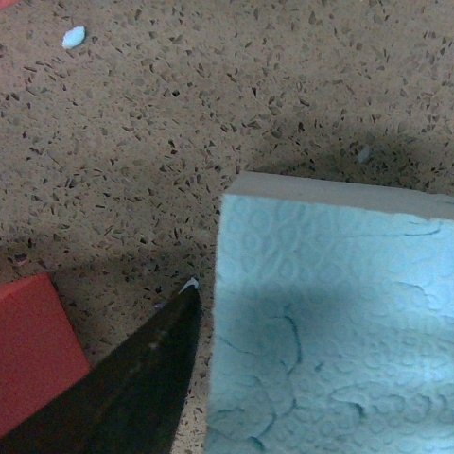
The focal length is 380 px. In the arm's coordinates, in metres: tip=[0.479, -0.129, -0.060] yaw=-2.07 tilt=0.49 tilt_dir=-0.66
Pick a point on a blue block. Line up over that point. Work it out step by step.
Blue block: pixel (371, 303)
Where the gripper would land: (323, 301)
Gap right in the image ≈ 0.002 m
Gap up in the image ≈ 0.007 m
Image right, in the arm's axes = (cos(yaw), sin(yaw)) = (cos(-2.07), sin(-2.07)) = (-0.479, -0.878)
Image up, in the arm's axes = (-sin(yaw), cos(yaw)) = (0.878, -0.479)
Move = gap right · image right + gap up · image up = 0.002 · (-0.479, -0.878) + 0.007 · (0.878, -0.479) = (0.005, -0.005) m
Target = tip + move = (0.479, -0.129) + (0.005, -0.005) = (0.484, -0.134) m
Length of the move = √(0.005² + (-0.005)²) = 0.007 m
Lined up before the move (within 0.02 m)? 0.007 < 0.02, so yes
